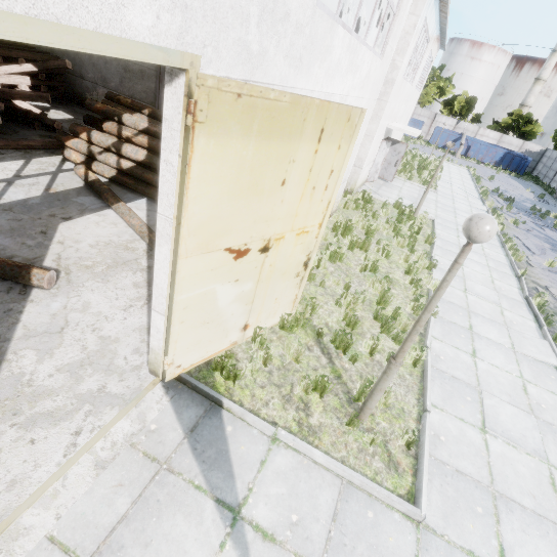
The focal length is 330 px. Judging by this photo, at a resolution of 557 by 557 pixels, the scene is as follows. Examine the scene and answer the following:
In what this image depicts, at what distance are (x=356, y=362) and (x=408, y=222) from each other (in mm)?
9215

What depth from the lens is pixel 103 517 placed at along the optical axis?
3.46 meters

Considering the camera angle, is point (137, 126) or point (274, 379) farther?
point (137, 126)

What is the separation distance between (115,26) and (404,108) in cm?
2078

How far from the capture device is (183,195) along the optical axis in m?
3.26

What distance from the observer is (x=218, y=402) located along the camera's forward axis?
4688mm

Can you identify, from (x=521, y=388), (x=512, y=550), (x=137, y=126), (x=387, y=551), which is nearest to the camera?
(x=387, y=551)

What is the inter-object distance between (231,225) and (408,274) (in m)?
7.09

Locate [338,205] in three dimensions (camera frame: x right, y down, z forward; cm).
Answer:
(228, -278, 1214)

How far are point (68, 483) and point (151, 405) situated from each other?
1.11 meters

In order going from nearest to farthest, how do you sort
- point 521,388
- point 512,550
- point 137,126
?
point 512,550 < point 521,388 < point 137,126

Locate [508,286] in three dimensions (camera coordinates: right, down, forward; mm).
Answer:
(7641, 238, 10593)

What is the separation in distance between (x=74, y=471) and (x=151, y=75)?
1398 centimetres

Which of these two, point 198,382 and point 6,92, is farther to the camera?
point 6,92

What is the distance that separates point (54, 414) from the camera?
404 cm

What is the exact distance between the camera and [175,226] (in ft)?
11.1

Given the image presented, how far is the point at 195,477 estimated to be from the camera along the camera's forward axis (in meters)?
3.93

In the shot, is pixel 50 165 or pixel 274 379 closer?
pixel 274 379

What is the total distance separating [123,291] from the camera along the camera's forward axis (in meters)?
5.98

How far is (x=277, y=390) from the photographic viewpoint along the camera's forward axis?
516 centimetres

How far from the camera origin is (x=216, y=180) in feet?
10.9

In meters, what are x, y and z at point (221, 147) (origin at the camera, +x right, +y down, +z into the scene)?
(-0.54, -1.27, 3.13)

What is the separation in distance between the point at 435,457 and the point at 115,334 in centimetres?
515
